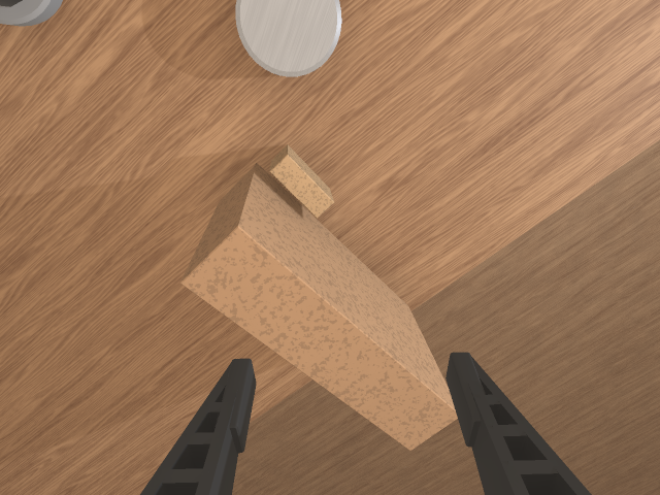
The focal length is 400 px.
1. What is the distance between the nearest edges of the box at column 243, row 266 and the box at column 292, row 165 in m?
0.011
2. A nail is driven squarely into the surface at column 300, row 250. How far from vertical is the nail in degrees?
90
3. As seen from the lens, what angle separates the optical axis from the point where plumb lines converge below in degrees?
26
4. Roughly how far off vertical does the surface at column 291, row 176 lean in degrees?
90
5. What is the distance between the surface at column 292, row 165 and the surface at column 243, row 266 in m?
0.131
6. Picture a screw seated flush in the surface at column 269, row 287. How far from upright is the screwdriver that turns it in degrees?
0
